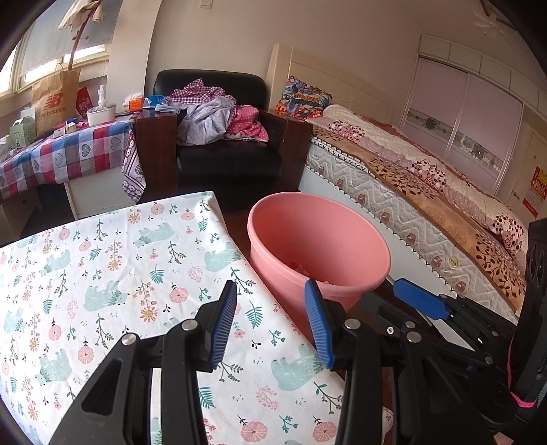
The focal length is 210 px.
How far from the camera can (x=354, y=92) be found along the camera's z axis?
5.390 ft

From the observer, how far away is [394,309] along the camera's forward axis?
0.379ft

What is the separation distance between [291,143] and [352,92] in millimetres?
1273

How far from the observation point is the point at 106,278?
20.1 cm

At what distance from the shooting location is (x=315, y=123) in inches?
50.29

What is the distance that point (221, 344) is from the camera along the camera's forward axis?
80mm

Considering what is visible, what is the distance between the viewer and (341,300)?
0.763 ft

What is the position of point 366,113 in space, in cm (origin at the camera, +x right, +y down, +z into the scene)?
(103.8, -130.8, 188.6)

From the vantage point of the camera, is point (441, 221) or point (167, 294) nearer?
point (167, 294)

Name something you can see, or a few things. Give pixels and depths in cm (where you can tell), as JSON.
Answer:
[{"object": "black armchair", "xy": [226, 151], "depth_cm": 95.4}, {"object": "checked cloth", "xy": [65, 154]}, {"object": "pink plastic bin", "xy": [318, 246], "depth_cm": 43.3}, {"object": "floral cloth", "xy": [103, 274], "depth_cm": 20.4}, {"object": "bed", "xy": [426, 188], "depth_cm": 75.6}]

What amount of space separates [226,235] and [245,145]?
2.907 ft

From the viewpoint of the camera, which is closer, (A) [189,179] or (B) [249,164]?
(A) [189,179]

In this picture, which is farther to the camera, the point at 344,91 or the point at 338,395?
the point at 344,91

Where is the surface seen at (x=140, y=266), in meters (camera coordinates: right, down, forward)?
(-0.170, 0.044, 0.232)

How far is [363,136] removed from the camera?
1.076m

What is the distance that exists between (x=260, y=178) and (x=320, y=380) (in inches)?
40.12

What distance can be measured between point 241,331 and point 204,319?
0.132 metres

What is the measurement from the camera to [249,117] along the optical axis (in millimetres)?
1060
